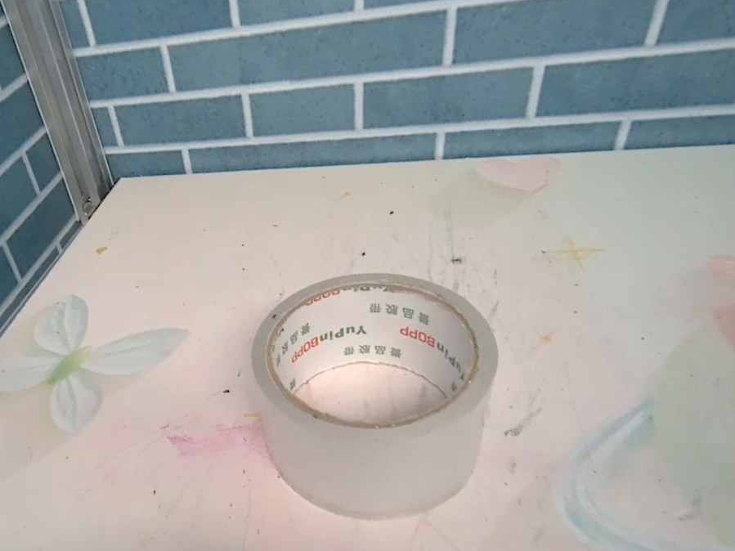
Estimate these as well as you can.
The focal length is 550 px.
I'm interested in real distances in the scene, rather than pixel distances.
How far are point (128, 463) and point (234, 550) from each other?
3 inches
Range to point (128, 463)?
9 inches
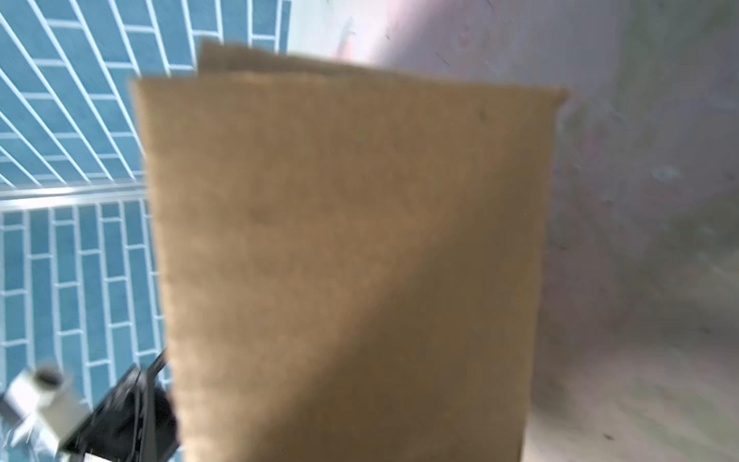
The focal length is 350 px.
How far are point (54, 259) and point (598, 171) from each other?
37 inches
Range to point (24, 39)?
19 inches
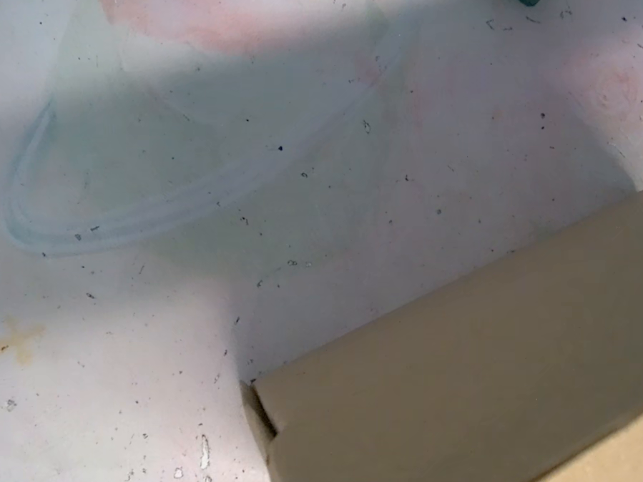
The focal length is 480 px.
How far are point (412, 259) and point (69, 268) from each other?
7 inches
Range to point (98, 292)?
10 inches
